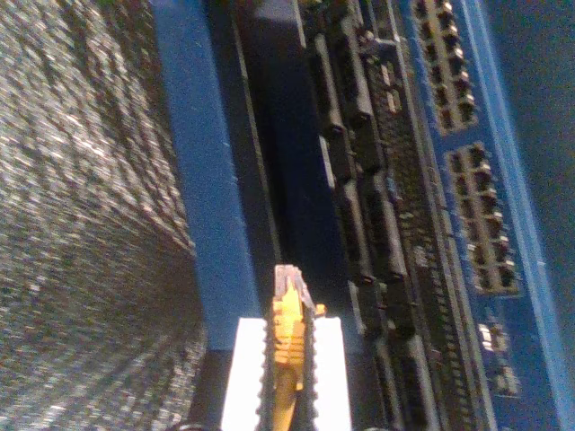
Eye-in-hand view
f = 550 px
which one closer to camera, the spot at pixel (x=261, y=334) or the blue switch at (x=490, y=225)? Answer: the spot at pixel (x=261, y=334)
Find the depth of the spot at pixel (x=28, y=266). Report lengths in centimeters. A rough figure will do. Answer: approx. 37 cm
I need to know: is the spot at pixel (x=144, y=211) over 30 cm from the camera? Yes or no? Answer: yes
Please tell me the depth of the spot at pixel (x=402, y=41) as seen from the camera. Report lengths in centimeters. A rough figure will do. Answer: approx. 35 cm
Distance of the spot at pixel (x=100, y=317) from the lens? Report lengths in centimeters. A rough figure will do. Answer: approx. 39 cm
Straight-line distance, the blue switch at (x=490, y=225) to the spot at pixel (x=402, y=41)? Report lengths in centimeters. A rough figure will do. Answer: approx. 13 cm
